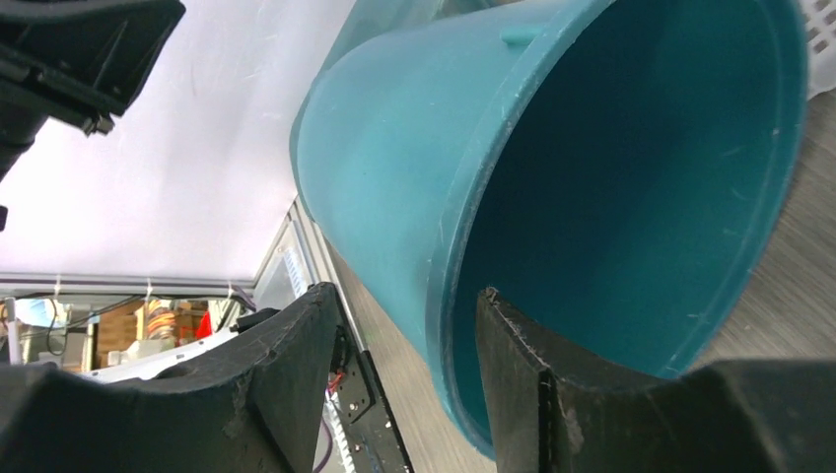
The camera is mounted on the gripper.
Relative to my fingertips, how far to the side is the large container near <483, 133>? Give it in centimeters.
Right: 2.4 cm
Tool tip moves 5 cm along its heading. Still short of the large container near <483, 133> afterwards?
Nope
